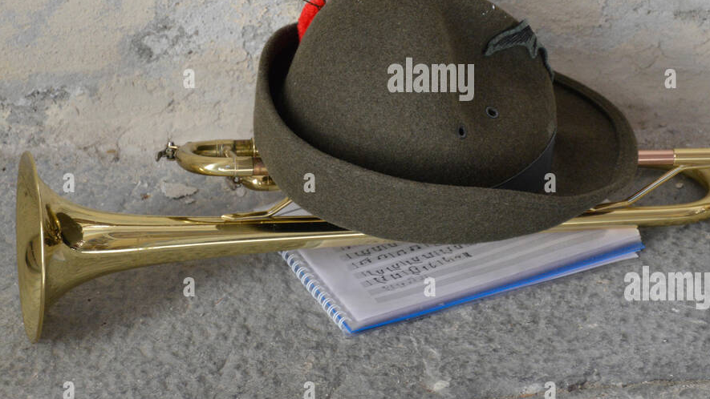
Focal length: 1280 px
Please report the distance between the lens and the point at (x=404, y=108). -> 76 centimeters
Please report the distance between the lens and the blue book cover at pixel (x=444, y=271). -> 84 centimeters
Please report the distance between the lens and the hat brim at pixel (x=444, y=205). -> 75 centimeters
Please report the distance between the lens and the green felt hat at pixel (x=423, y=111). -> 76 centimeters
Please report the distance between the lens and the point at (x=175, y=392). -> 75 centimeters
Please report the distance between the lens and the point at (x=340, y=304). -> 80 centimeters
